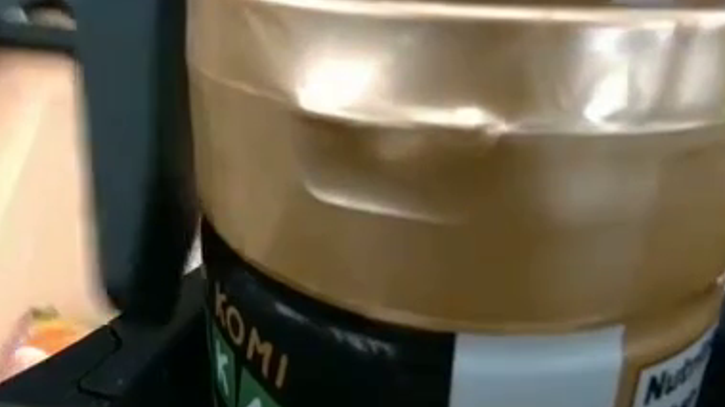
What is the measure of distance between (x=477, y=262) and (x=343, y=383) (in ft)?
0.054

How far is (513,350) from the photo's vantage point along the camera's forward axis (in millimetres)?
51

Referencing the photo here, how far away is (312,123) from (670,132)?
29 millimetres

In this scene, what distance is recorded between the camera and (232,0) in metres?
0.050

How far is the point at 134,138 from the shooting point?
69mm

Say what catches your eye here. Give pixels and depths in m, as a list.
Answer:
- jar (488, 209): 0.048 m

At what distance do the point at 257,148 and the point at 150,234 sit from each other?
0.074ft

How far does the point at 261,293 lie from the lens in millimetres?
59

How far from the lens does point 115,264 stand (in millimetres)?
67

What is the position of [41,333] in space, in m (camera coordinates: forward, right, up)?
(0.356, -0.183, -0.074)

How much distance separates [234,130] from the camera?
5.4cm

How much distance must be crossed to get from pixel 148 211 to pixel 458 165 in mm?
38

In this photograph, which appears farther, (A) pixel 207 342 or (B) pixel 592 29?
(A) pixel 207 342

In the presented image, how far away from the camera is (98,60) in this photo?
0.071 meters

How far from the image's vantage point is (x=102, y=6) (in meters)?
0.073

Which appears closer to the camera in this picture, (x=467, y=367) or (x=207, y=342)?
(x=467, y=367)

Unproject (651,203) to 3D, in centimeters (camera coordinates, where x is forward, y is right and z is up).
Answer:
(5.2, 2.4, 0.0)

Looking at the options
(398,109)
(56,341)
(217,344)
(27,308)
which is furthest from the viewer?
(27,308)
